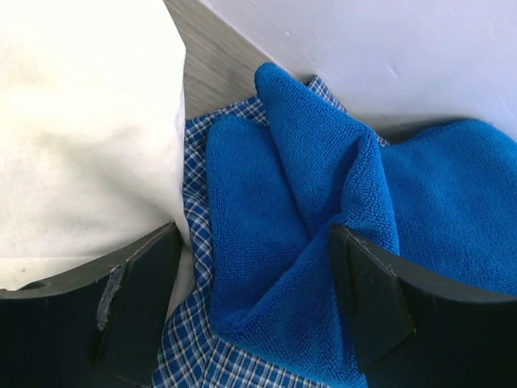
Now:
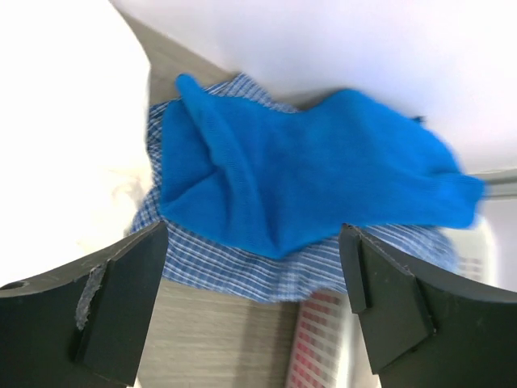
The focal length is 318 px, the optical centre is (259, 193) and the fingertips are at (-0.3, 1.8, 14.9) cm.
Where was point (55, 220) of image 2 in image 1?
out of view
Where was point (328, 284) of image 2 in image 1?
out of view
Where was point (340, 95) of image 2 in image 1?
[463, 128]
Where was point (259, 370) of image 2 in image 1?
out of view
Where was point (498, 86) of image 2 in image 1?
out of view
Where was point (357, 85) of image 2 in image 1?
[484, 116]
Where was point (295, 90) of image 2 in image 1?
[385, 111]
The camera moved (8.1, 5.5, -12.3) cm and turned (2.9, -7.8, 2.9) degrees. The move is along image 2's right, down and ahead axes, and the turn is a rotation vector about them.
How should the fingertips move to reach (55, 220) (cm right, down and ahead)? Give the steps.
Match in image 1: out of view, so can't triangulate
Depth ≈ 23.4 cm
Right of the camera ≈ -15.3 cm
Down from the camera ≈ 2.0 cm
Offset = (right, down, depth) − fingertips = (-15.3, 2.0, 23.4) − (-0.3, 1.8, 14.9) = (-15.0, 0.2, 8.5) cm
Between the fingers? no
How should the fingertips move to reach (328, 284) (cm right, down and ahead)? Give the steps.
Match in image 1: out of view, so can't triangulate
Depth ≈ 23.0 cm
Right of the camera = (x − centre x) × depth ÷ focal length = (328 − 259) × 23.0 ÷ 318 = 5.0 cm
Down from the camera = (y − centre y) × depth ÷ focal length = (284 − 193) × 23.0 ÷ 318 = 6.6 cm
Offset = (right, down, depth) − fingertips = (5.0, 6.6, 23.0) − (-0.3, 1.8, 14.9) = (5.3, 4.8, 8.1) cm
Between the fingers? no
